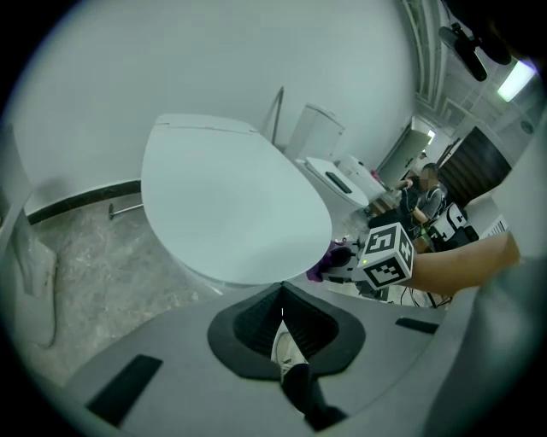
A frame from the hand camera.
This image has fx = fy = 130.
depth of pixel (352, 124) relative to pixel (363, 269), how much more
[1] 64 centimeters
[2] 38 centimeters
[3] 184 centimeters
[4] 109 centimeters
4
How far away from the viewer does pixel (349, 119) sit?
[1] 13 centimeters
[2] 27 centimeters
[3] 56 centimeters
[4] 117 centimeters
4
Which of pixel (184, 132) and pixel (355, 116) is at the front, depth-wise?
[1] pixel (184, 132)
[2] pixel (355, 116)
1
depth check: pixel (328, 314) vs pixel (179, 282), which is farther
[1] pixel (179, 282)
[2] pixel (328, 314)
1
